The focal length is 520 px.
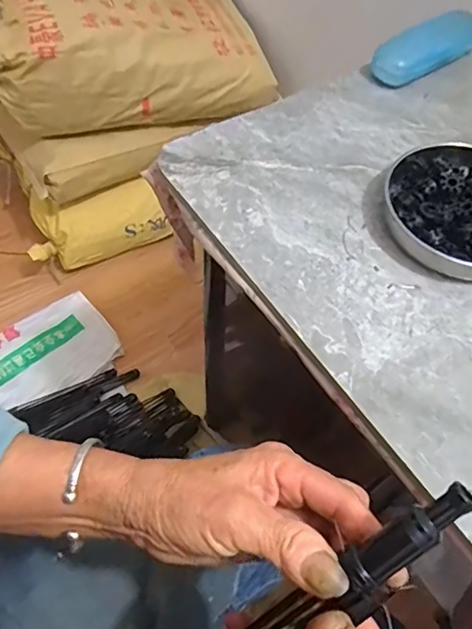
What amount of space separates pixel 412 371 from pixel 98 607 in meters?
0.32

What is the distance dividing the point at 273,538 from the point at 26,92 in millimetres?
1052

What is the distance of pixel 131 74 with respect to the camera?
43.61 inches

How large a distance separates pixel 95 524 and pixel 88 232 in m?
1.12

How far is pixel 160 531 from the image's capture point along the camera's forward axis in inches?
10.36

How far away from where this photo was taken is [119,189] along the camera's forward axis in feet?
4.28

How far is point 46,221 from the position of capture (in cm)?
131.0

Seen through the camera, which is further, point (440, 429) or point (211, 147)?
point (211, 147)

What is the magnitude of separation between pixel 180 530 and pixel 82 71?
1.03 metres

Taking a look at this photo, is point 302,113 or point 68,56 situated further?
point 68,56

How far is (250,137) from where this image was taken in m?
0.52

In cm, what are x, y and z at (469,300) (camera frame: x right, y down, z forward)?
(18.8, -1.1, 42.0)

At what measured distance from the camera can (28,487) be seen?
0.28 m

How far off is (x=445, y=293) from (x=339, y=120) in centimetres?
22.5

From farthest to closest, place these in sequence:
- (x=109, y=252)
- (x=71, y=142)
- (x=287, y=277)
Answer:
(x=109, y=252)
(x=71, y=142)
(x=287, y=277)

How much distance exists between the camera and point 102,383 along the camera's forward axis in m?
1.20

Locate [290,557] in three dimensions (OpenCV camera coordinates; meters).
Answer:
(0.026, 0.114, 0.246)

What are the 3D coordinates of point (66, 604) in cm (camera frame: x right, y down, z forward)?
(-14.0, 23.9, 43.0)

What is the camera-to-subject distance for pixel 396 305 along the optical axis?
414 mm

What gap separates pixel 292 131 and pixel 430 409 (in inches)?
12.12

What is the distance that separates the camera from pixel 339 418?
678 mm

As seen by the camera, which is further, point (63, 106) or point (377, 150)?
point (63, 106)

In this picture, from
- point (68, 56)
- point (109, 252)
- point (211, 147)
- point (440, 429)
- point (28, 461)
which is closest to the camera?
point (28, 461)
